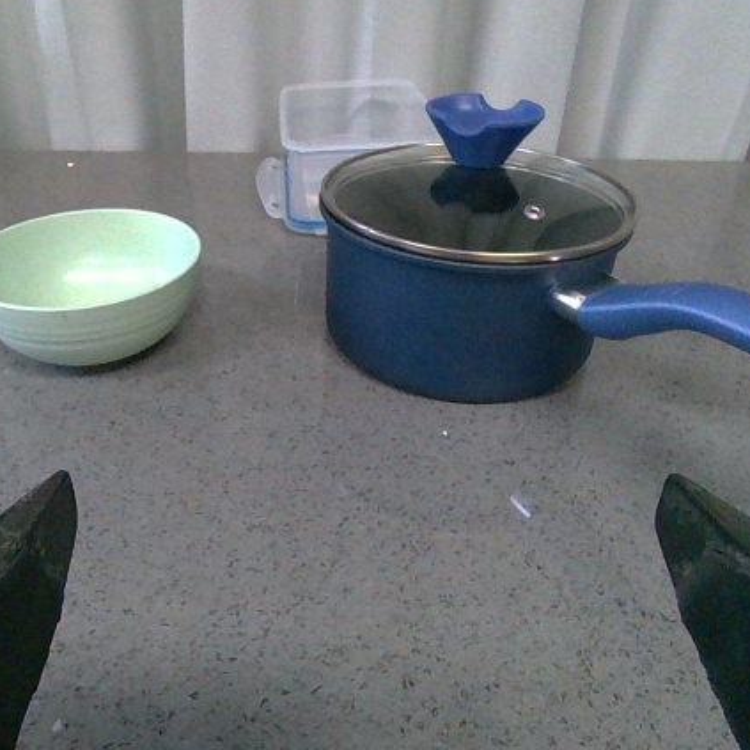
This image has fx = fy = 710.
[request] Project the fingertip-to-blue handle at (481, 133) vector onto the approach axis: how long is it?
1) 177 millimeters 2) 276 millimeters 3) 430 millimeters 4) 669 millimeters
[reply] 2
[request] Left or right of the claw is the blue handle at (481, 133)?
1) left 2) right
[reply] 2
